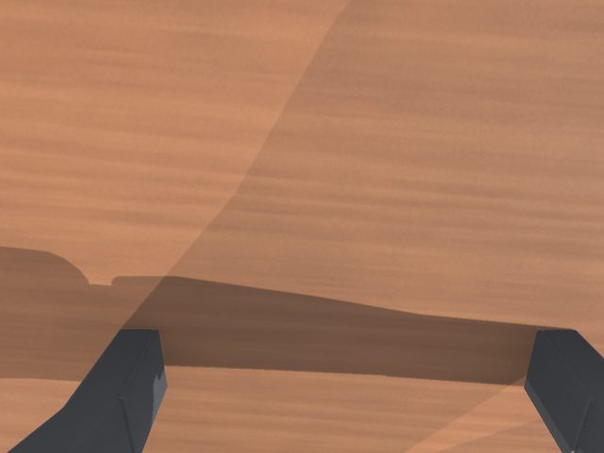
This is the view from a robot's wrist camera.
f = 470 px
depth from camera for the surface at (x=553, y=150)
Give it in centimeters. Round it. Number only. 10
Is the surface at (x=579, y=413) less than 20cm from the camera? Yes
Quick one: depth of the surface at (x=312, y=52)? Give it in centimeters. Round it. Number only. 10
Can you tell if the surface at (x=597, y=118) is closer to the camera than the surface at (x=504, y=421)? Yes
